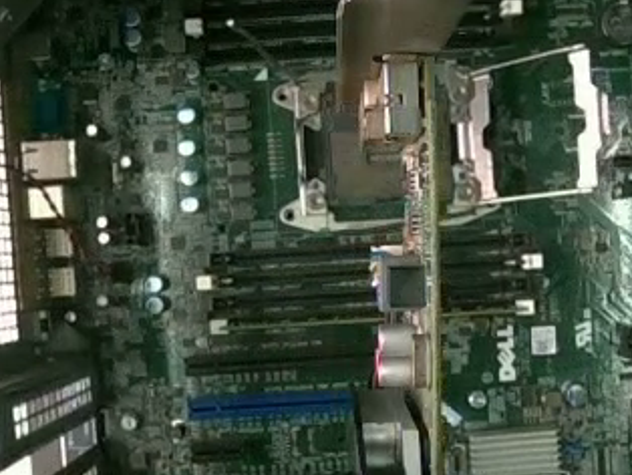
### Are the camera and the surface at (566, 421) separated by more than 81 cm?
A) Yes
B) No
B) No

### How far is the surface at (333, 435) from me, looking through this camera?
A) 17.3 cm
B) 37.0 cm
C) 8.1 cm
B) 37.0 cm

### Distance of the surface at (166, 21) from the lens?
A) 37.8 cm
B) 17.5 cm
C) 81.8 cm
A) 37.8 cm

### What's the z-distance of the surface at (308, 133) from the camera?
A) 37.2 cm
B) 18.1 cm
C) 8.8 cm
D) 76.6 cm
A) 37.2 cm

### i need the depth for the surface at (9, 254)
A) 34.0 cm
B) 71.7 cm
A) 34.0 cm

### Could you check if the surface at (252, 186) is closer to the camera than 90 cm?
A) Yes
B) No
A) Yes

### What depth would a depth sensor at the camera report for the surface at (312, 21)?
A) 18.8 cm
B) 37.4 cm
B) 37.4 cm

